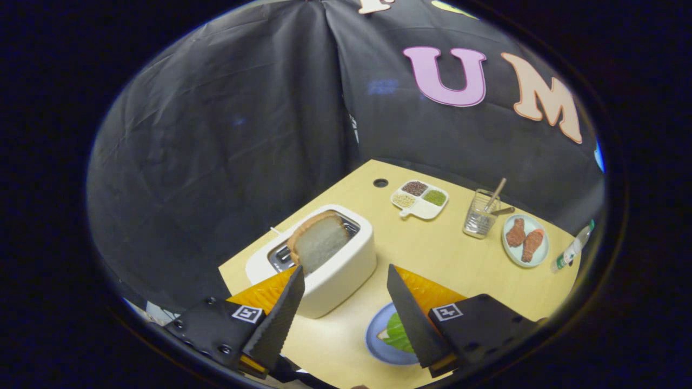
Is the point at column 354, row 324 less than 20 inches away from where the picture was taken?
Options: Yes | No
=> Yes
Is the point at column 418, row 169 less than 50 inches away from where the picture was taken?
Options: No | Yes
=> Yes
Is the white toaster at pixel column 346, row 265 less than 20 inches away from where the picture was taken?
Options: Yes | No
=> Yes
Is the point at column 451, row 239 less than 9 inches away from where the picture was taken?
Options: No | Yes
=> No
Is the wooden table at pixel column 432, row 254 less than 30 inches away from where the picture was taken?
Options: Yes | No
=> Yes
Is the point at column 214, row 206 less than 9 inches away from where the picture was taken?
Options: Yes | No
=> No
